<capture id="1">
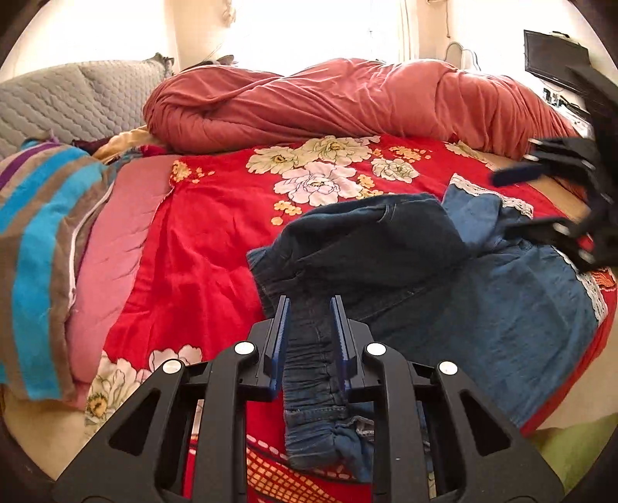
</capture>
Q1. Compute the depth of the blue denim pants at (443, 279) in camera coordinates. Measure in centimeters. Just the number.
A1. 21.1

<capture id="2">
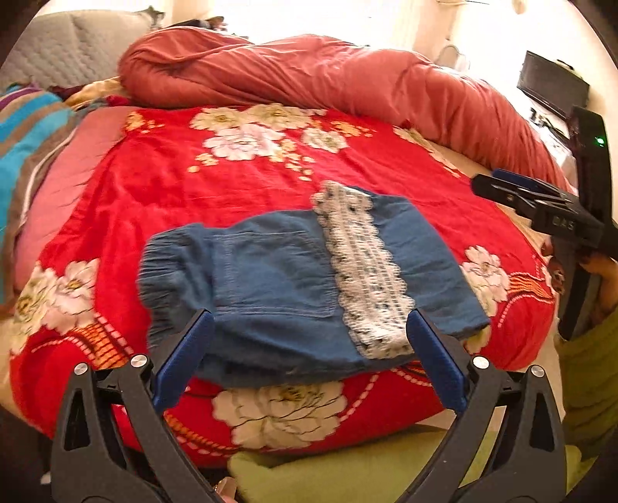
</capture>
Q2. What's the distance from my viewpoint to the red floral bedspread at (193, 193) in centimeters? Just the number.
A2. 30.1

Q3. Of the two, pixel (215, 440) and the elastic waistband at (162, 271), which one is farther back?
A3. elastic waistband at (162, 271)

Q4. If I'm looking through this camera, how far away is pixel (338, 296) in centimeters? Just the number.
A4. 21.6

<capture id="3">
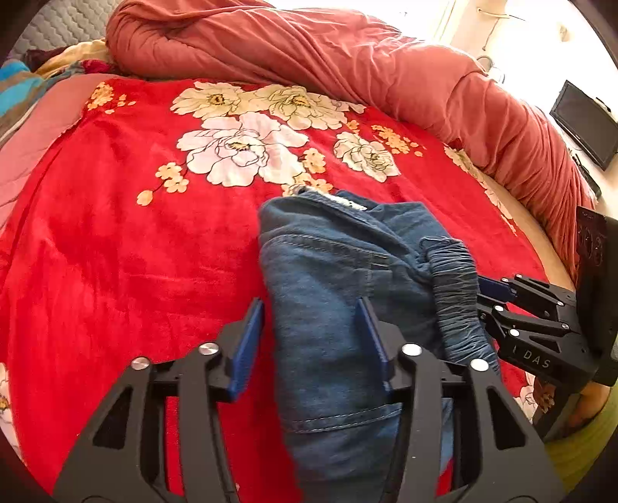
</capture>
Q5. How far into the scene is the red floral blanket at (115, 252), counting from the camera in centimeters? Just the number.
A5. 14.0

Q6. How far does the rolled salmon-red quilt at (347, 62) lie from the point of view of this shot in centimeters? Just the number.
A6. 37.4

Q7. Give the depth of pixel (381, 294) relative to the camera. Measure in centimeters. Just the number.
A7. 13.2

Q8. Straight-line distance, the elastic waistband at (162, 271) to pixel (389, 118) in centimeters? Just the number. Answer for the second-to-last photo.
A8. 73.9

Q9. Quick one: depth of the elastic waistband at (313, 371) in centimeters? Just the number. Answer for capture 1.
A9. 15.9

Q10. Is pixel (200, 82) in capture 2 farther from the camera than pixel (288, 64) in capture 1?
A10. no

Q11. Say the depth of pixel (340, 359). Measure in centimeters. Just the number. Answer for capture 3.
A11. 9.9

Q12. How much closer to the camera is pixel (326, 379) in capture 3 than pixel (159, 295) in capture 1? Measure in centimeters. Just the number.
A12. 16.2

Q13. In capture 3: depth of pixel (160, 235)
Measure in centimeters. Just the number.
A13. 16.0

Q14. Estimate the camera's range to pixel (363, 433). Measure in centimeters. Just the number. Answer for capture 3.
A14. 7.8

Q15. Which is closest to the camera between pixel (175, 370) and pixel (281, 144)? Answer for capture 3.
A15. pixel (175, 370)

